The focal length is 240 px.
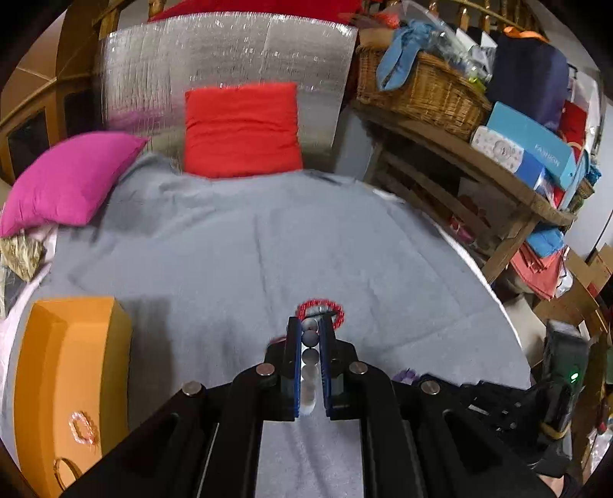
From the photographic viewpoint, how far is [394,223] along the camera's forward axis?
0.534m

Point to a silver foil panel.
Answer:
[225, 57]

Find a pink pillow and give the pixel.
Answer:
[69, 180]

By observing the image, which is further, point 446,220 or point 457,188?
point 446,220

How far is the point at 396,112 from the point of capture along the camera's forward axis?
557 millimetres

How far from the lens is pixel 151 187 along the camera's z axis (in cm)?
44.8

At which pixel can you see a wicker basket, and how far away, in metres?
(417, 87), 0.467 metres

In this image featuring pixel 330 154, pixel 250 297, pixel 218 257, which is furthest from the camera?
pixel 330 154

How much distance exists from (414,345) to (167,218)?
532 millimetres

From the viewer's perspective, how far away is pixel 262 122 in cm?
68.5

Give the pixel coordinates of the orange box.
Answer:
(72,367)

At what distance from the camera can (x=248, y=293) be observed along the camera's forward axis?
336 mm

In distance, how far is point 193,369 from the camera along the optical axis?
0.243m

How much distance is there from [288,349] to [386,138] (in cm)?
111.5

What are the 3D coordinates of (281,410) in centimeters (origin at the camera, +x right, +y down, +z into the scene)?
(-0.8, 5.0, 6.8)

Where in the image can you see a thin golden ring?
(63, 469)

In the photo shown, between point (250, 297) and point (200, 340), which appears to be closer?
point (200, 340)

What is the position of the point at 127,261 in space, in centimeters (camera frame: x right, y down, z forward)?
(-33.2, -0.3, 34.7)

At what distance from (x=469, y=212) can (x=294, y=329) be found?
0.802m

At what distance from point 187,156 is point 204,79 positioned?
0.325 metres

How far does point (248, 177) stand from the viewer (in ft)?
2.202

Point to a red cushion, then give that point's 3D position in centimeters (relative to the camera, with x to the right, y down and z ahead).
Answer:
(241, 130), at (-21.4, -43.8, 66.7)

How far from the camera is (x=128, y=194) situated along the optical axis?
410mm
